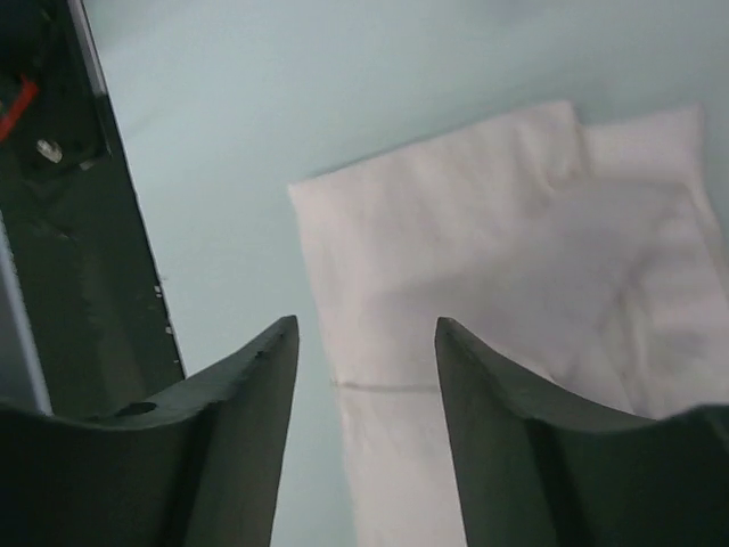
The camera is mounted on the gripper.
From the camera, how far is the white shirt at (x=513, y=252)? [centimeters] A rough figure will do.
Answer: 25 centimeters.
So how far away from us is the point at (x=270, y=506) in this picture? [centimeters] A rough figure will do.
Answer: 10 centimeters.
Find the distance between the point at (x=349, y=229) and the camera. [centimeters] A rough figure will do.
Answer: 27 centimeters.
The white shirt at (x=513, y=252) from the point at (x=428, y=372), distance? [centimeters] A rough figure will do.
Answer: 8 centimeters.
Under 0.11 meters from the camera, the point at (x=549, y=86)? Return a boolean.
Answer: False
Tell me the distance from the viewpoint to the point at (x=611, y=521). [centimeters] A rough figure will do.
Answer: 4 centimeters.
